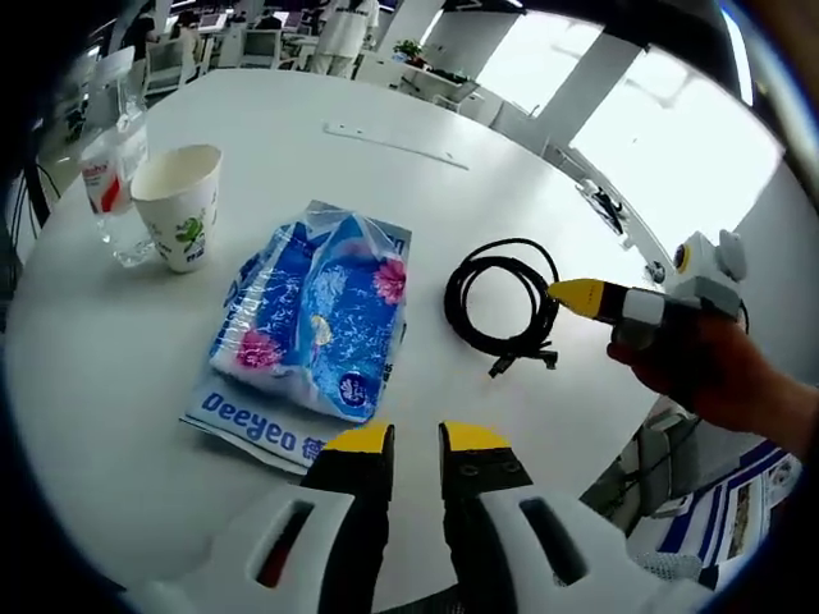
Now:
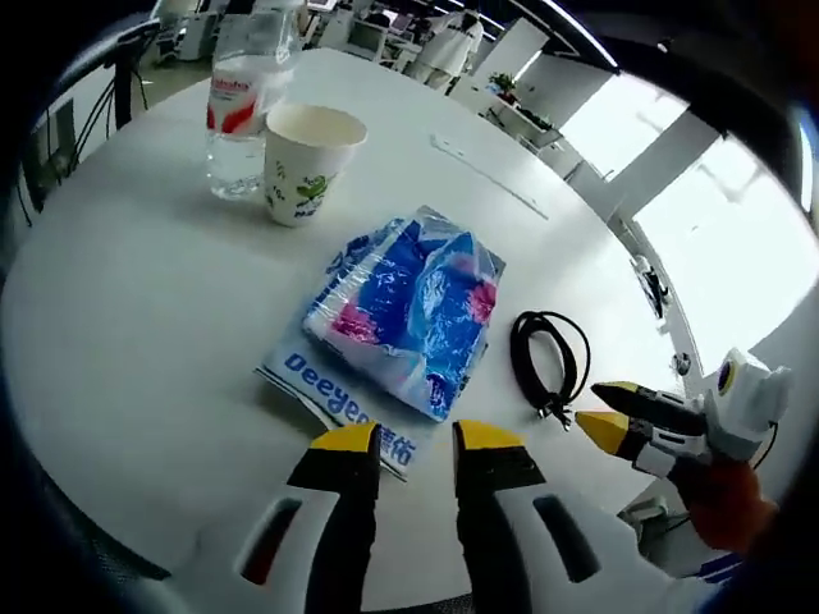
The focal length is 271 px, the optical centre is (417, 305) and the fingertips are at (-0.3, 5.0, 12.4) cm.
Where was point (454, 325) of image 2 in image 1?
[363, 315]
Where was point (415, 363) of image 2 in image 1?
[305, 377]
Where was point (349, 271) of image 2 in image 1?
[243, 298]
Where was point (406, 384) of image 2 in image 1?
[312, 395]
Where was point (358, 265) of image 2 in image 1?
[251, 287]
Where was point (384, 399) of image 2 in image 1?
[307, 412]
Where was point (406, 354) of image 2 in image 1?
[293, 371]
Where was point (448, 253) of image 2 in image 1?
[334, 245]
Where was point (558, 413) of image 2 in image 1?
[532, 353]
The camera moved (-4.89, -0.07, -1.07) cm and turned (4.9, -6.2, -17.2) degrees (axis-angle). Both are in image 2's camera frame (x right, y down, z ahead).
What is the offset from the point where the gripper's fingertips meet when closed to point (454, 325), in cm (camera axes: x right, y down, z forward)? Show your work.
In image 1: (363, 315)
Lens distortion: small
Corrected for the turn = (363, 315) rotated by (-4.9, 6.2, 17.2) degrees = (388, 326)
Parallax in x = 388 - 454 = -66 px
Pixels from centre = 388 - 417 = -29 px
Depth = (focal length * move right - pixels from centre * move ahead) / parallax = (271 * (-4.89) - (-29) * (-1.07)) / (-66) = (-1325.19 - 31.03) / (-66) = -1356.22 / (-66) = 20.5 cm
Right of the camera = (x - centre x) * depth / focal length = (454 - 417) * 20.5 / 271 = 2.8 cm
Down from the camera = (y - centre y) * depth / focal length = (325 - 305) * 20.5 / 271 = 1.5 cm
From the fingertips = (right, down, depth) - fingertips = (2.8, 1.5, 20.5) - (-0.3, 5.0, 12.4) = (3.1, -3.5, 8.1) cm
Between the fingers? no
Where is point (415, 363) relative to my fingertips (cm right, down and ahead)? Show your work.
In image 1: (305, 377)
Lens distortion: too large to triangulate
Estimated depth: about 13.8 cm
Right of the camera = (x - centre x) * depth / focal length = (415 - 417) * 13.8 / 271 = -0.1 cm
Down from the camera = (y - centre y) * depth / focal length = (363 - 305) * 13.8 / 271 = 3.0 cm
From the fingertips = (right, down, depth) - fingertips = (-0.1, 3.0, 13.8) - (-0.3, 5.0, 12.4) = (0.2, -2.0, 1.4) cm
Between the fingers? no
